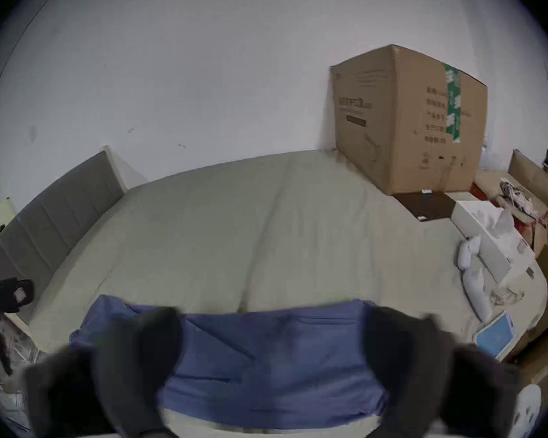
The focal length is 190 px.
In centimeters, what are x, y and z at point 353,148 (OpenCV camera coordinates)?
(37.8, -33.8, 81.4)

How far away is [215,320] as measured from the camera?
293 mm

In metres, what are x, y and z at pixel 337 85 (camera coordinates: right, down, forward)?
(0.333, -0.697, 0.788)

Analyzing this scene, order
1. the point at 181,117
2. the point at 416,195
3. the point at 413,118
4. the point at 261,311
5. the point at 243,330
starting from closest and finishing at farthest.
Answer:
the point at 243,330, the point at 261,311, the point at 413,118, the point at 416,195, the point at 181,117

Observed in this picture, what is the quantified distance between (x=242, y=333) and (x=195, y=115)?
109.2 cm

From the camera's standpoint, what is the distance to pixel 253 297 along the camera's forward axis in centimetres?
33.7

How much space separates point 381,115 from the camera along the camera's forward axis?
50.3cm

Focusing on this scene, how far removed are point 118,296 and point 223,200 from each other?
1.558 feet

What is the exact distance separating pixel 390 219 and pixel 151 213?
0.89 metres

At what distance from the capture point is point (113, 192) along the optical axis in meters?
0.98

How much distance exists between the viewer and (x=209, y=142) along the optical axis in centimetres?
102.0

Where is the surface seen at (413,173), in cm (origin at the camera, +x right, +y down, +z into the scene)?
(48.2, -16.2, 52.5)

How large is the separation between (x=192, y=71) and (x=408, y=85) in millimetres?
1012

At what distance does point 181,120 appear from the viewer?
922mm

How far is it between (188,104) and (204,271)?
0.96 meters

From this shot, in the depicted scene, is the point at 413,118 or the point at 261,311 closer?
the point at 261,311

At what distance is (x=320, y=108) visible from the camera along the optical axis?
93.4 centimetres

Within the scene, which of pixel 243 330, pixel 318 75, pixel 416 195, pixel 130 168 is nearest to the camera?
pixel 243 330

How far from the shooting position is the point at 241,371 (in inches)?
8.38

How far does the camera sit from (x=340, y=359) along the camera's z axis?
0.699 feet

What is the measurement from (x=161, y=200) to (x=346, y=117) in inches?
38.70

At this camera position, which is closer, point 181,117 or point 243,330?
point 243,330

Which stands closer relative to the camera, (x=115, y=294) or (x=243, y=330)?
(x=243, y=330)
